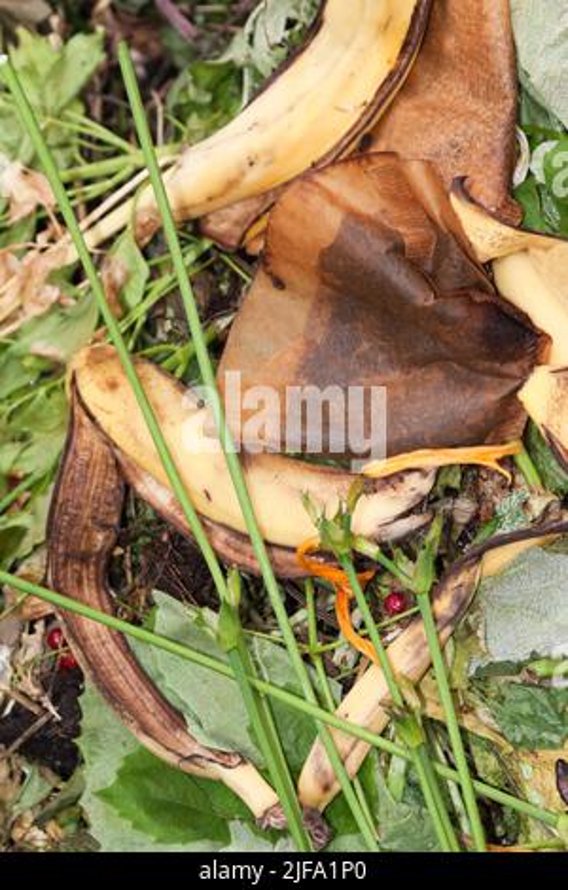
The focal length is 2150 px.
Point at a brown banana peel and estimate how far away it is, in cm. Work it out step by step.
Pixel: (112, 650)
Endpoints: (74, 396), (264, 824)
Size in the image = sqrt((264 - 74)^2 + (824 - 396)^2) = 468 px
Real size ≈ 16.8 cm
Depth = focal length * real size / size in the image = 2150 * 16.8 / 468 = 77.2 cm
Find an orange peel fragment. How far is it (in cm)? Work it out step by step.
Pixel: (445, 459)
Endpoints: (362, 470), (521, 451)
Size in the image = sqrt((521 - 362)^2 + (470 - 451)^2) = 160 px
Real size ≈ 5.5 cm
Depth = focal length * real size / size in the image = 2150 * 5.5 / 160 = 73.9 cm
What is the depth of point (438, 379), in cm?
74.2
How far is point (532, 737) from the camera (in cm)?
72.2
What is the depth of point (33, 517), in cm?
79.8
